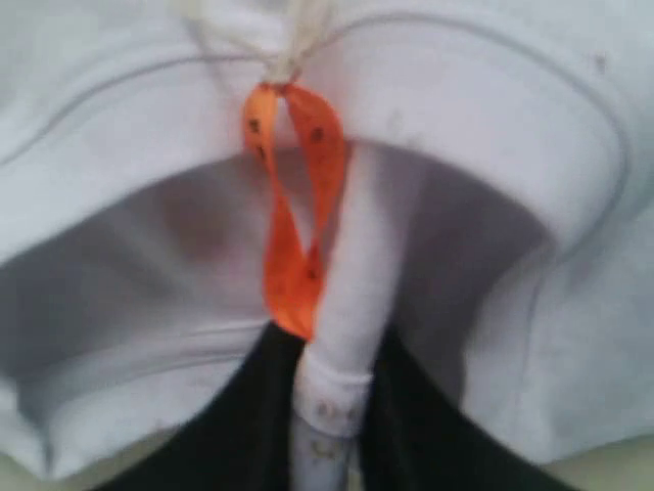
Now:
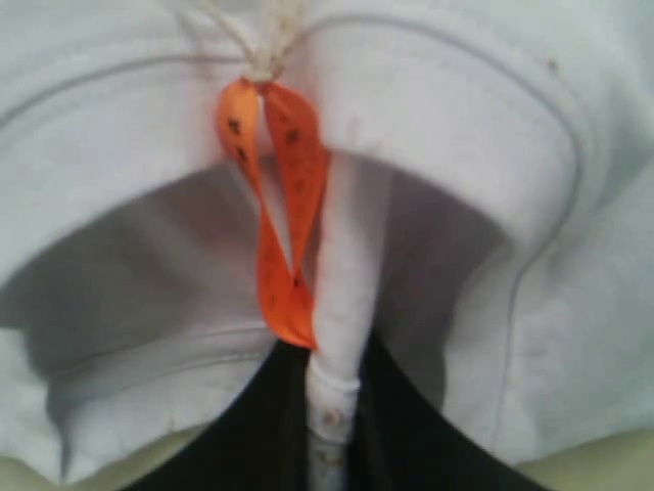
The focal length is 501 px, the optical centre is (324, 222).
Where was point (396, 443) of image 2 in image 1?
on the gripper
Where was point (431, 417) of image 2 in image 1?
on the gripper
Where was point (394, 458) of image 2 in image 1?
on the gripper
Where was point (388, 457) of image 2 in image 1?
on the gripper
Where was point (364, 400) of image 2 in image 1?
on the gripper
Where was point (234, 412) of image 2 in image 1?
on the gripper
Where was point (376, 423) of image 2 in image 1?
on the gripper
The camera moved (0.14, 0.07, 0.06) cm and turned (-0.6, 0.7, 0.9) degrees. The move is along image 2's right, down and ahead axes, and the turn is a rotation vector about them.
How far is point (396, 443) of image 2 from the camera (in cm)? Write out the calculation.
Same point in image 1: it moves with the camera, so can't triangulate
Estimated depth ≈ 6.9 cm
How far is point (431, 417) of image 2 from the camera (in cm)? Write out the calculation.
Same point in image 1: it moves with the camera, so can't triangulate
Estimated depth ≈ 7.7 cm
